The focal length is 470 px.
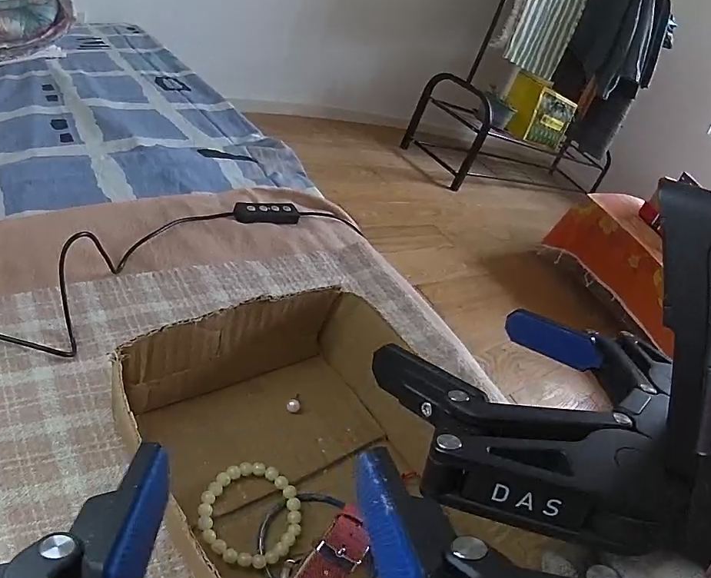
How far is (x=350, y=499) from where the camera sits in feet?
0.87

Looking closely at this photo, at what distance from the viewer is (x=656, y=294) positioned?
4.245 feet

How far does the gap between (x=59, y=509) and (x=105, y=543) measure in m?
0.18

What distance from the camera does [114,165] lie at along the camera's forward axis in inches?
18.97

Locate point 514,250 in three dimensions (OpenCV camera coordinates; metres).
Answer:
(0.544, -0.135, 1.548)

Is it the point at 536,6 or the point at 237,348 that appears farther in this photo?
the point at 536,6

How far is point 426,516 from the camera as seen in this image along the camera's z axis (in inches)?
3.52

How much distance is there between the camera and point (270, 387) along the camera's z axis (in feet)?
1.00

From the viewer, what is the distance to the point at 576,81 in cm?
200.4

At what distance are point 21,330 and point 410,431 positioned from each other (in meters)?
0.27

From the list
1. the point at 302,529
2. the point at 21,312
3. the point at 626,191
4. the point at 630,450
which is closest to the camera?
the point at 630,450

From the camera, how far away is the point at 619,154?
2530 mm

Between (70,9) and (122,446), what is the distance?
34.36 inches

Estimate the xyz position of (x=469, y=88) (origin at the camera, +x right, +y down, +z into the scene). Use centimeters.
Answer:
(43.9, -72.7, 159.5)

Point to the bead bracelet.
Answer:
[251,513]

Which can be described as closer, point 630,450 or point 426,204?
point 630,450

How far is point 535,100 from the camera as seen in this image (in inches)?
72.11

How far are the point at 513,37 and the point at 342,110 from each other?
2.537 feet
